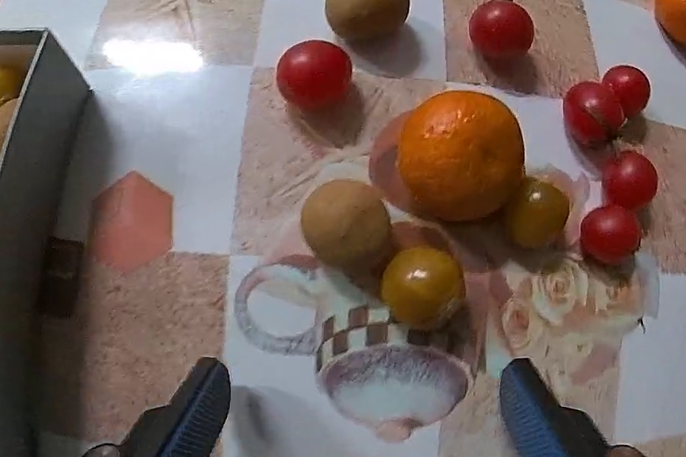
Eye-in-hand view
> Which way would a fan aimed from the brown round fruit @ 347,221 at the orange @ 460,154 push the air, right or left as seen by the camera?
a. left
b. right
b. right
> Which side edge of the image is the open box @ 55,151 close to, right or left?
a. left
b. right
a. left
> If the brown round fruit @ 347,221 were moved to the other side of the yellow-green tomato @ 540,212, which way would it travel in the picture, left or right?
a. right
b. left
a. right
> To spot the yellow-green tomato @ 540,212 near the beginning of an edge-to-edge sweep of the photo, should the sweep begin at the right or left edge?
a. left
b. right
b. right
